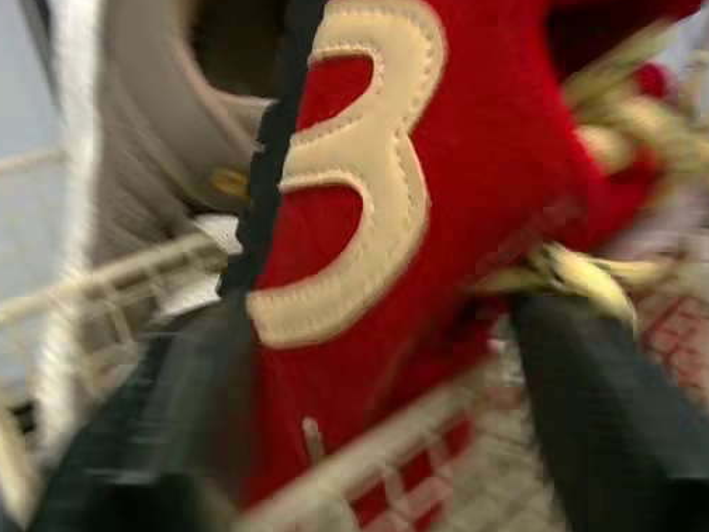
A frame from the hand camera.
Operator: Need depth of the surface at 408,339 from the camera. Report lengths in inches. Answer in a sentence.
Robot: The camera is separated from the surface at 408,339 by 3.4 inches.
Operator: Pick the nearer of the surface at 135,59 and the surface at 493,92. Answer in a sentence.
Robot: Between the surface at 135,59 and the surface at 493,92, the lens is nearest to the surface at 493,92.
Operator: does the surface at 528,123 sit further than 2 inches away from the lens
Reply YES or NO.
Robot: YES
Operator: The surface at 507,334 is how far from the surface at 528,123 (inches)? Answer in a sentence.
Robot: Between the surface at 528,123 and the surface at 507,334, the distance is 1.4 inches.
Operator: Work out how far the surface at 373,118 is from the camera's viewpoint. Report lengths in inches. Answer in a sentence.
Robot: The z-distance from the camera to the surface at 373,118 is 3.6 inches.
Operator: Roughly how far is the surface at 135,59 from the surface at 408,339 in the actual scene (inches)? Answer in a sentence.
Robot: In the real scene, the surface at 135,59 and the surface at 408,339 are separated by 4.8 inches, point to point.
